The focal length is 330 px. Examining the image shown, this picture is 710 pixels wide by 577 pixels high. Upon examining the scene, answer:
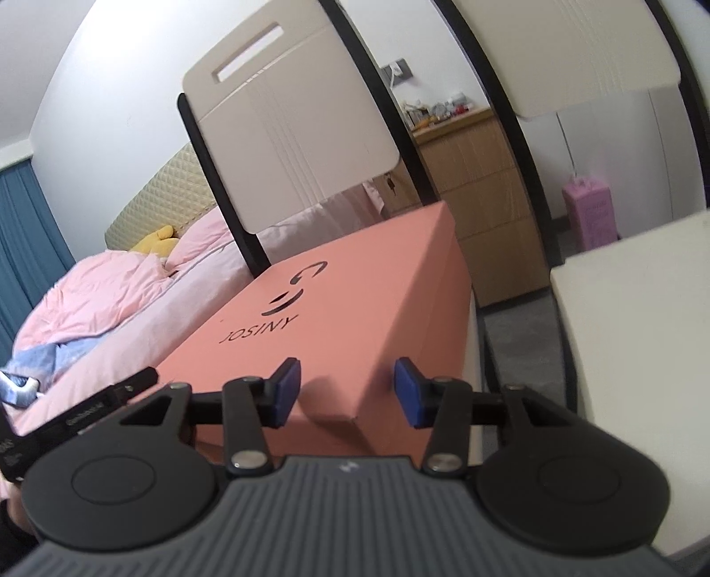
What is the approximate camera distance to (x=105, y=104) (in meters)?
1.44

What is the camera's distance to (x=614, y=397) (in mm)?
176

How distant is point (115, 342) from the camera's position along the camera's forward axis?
399 mm

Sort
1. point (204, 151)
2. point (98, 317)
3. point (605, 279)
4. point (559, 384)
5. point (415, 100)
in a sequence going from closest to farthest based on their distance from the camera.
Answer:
1. point (605, 279)
2. point (204, 151)
3. point (559, 384)
4. point (98, 317)
5. point (415, 100)

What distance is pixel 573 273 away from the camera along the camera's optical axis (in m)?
0.33

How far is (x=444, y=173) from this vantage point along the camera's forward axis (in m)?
0.80

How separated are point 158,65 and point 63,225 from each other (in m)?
1.88

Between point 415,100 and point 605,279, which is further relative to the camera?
point 415,100

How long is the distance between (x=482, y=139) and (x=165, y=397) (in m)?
0.86

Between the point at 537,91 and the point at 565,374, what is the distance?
17.94 inches

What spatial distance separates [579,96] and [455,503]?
0.44 meters

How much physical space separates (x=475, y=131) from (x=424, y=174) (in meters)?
0.47

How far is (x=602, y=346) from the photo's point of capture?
222mm

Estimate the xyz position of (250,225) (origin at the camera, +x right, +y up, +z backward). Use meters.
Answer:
(-0.159, 0.102, -0.535)

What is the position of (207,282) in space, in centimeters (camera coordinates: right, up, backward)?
(-23.0, 0.6, -51.8)

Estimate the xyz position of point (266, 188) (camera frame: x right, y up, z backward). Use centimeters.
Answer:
(-12.5, 15.3, -49.7)

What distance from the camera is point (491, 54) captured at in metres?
0.30

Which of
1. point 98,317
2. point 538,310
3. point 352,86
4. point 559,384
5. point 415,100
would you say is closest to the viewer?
point 352,86

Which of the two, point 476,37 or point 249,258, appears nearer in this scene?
point 476,37

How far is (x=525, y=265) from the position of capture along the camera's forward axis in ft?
2.87

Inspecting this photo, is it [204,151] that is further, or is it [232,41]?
[204,151]

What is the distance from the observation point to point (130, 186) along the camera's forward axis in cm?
165.7

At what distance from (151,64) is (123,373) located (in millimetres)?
1755
